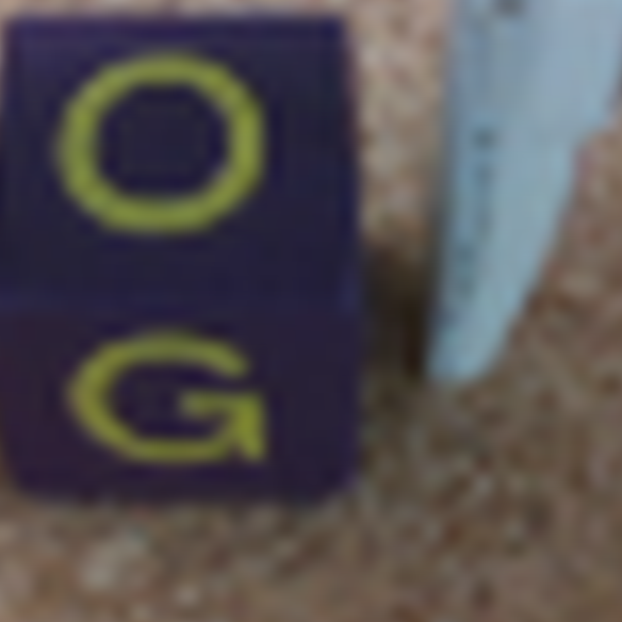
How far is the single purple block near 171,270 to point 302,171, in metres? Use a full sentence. The distance of the single purple block near 171,270 from point 302,171 is about 0.016 m.
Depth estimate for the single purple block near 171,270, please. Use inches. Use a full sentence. From the viewpoint of this photo, the single purple block near 171,270 is 6.3 in away.
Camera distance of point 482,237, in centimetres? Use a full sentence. The z-distance from the camera to point 482,237 is 17.9 cm.
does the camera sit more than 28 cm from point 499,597 no
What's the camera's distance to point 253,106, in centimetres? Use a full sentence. From the viewpoint of this photo, point 253,106 is 16.7 cm away.
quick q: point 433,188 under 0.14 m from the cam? no
